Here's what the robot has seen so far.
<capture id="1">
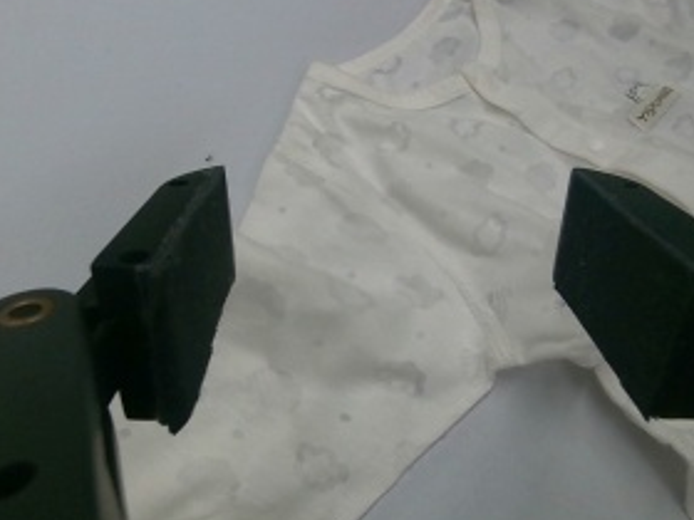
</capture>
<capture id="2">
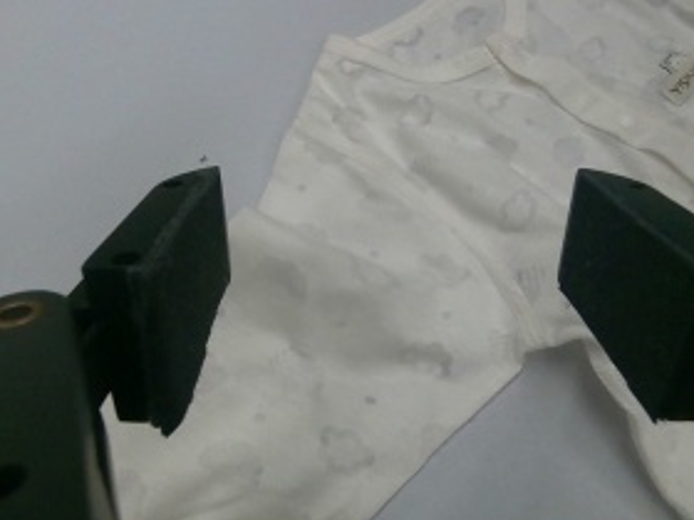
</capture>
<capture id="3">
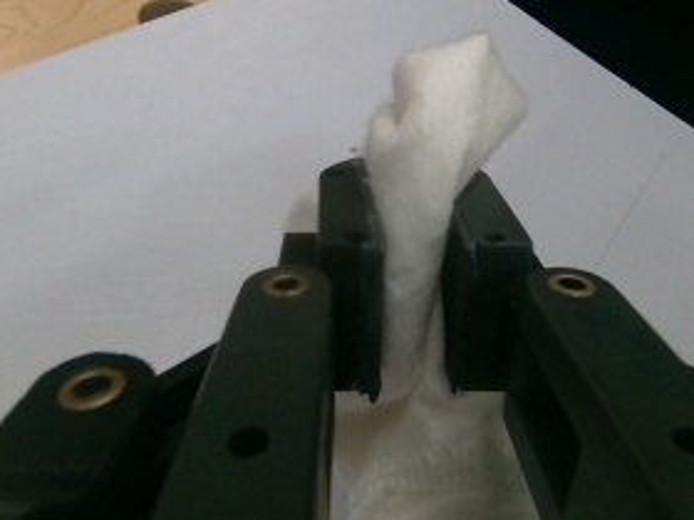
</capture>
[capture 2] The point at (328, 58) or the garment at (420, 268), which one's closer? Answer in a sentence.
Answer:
I'd say the garment at (420, 268).
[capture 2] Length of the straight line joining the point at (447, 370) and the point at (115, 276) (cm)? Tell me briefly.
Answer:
Just about 14.1cm.
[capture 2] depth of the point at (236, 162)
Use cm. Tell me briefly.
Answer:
Roughly 22.6cm from the viewpoint.
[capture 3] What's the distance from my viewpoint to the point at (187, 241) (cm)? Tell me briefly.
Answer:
25.4cm.
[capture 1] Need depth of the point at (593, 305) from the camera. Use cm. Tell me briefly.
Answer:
9.9cm or so.
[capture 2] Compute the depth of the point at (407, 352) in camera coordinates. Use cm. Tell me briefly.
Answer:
19.4cm from the camera.
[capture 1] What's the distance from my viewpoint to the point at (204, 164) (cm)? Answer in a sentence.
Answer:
Its depth is about 23.8cm.
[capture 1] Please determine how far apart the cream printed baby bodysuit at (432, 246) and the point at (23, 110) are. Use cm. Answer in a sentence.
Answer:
I'd say 19.2cm.
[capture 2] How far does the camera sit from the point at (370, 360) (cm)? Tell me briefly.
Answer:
Roughly 19.2cm.
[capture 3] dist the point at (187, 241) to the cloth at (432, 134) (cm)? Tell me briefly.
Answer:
18.3cm
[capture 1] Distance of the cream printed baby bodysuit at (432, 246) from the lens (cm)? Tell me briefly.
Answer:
Estimated at 22.7cm.
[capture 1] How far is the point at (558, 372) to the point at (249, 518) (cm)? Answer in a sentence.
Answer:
They're about 12.5cm apart.
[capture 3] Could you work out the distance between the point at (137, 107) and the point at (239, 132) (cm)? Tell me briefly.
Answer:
5.5cm
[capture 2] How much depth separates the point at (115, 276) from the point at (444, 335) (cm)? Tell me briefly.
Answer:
Something like 12.4cm.
